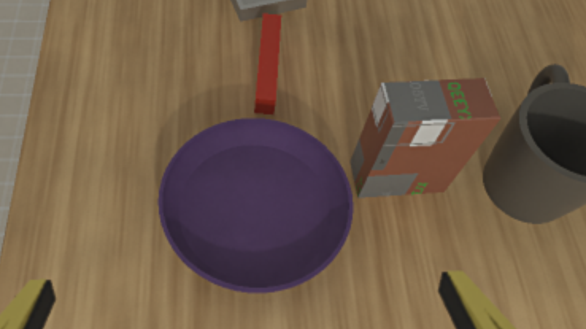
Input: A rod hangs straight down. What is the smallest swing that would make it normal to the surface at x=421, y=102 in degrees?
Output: around 0 degrees
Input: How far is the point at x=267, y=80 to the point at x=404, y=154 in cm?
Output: around 12 cm
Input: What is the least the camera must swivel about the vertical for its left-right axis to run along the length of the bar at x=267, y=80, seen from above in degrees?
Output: around 88 degrees
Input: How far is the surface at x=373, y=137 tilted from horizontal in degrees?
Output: around 90 degrees
